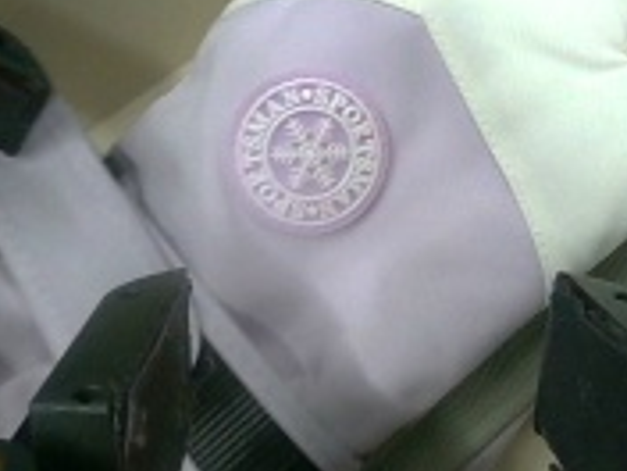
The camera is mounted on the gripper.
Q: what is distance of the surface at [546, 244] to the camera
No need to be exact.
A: The camera is 13 centimeters from the surface at [546, 244].
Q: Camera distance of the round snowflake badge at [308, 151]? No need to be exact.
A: Depth: 14 centimeters.
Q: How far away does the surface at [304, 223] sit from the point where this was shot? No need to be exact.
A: 14 centimeters from the camera.
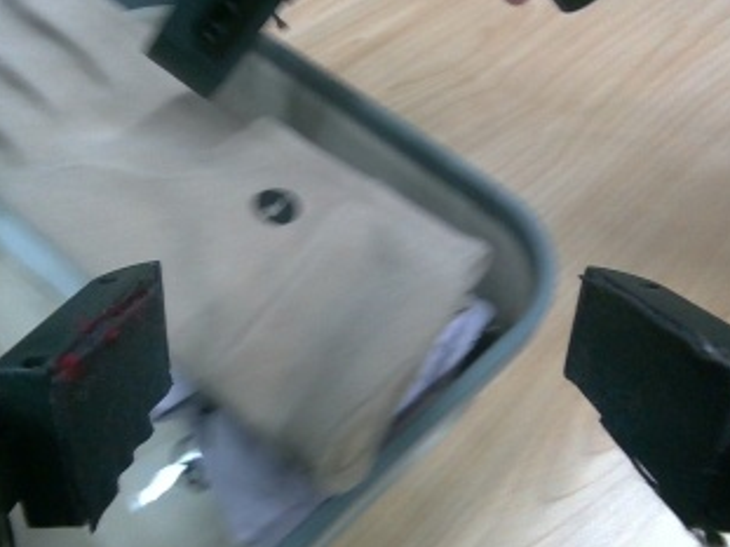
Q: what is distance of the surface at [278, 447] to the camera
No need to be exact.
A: The camera is 14 centimeters from the surface at [278, 447].
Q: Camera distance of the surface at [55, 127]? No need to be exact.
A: Depth: 19 centimeters.
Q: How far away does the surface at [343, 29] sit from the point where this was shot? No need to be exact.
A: 38 centimeters from the camera.
